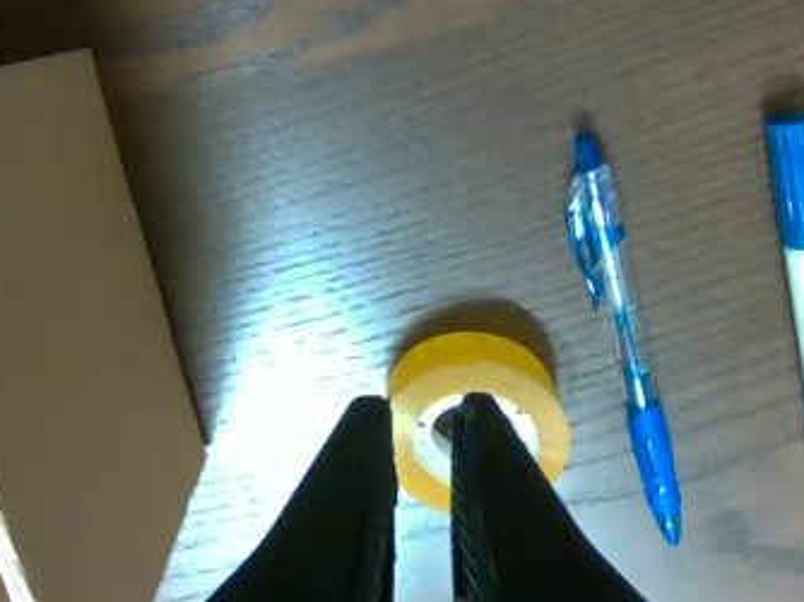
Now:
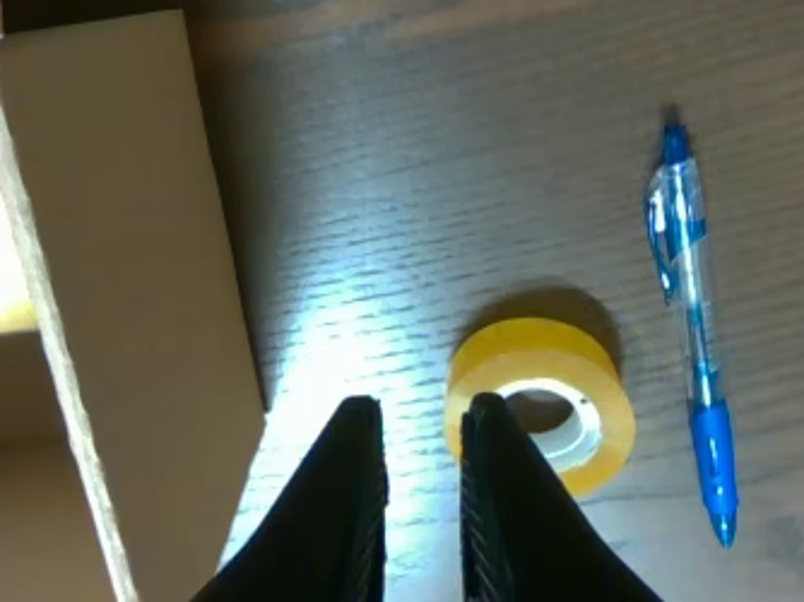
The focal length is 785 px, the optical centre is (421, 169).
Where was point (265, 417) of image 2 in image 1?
[206, 450]
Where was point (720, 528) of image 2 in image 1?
[666, 527]
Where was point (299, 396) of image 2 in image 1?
[239, 425]
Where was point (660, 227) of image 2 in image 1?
[580, 234]
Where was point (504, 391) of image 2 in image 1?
[439, 406]
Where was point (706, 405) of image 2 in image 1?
[641, 407]
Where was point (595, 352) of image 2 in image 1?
[527, 362]
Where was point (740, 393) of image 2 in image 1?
[675, 392]
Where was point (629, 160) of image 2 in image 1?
[546, 169]
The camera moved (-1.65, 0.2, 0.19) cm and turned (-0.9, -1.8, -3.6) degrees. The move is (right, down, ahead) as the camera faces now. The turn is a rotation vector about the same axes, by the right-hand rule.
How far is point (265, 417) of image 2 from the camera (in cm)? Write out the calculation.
Same point in image 1: (206, 450)
Lens distortion: small
Without the rotation = (206, 450) rotated by (0.9, 1.8, 3.6) degrees = (217, 421)
Shift in x = 217 - 265 = -48 px
Pixels from centre = 217 - 421 = -204 px
Depth = (focal length × move right - pixels from centre × move ahead) / shift = (785 × (-1.65) - (-204) × 0.19) / (-48) = (-1295.25 - (-38.76)) / (-48) = -1256.49 / (-48) = 26.2 cm
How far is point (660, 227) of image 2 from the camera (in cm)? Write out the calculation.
Same point in image 1: (580, 234)
Lens distortion: small
Without the rotation = (580, 234) rotated by (0.9, 1.8, 3.6) degrees = (602, 233)
Shift in x = 602 - 660 = -58 px
Pixels from centre = 602 - 421 = 181 px
Depth = (focal length × move right - pixels from centre × move ahead) / shift = (785 × (-1.65) - 181 × 0.19) / (-58) = (-1295.25 - 34.39) / (-58) = -1329.64 / (-58) = 22.9 cm
